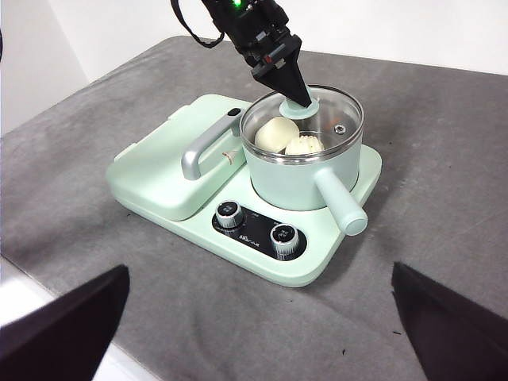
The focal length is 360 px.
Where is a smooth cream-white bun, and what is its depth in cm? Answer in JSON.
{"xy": [272, 138], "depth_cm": 47.7}
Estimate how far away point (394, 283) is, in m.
0.120
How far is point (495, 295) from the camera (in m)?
0.405
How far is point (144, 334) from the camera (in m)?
0.432
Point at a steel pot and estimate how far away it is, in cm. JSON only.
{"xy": [309, 182], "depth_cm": 42.3}
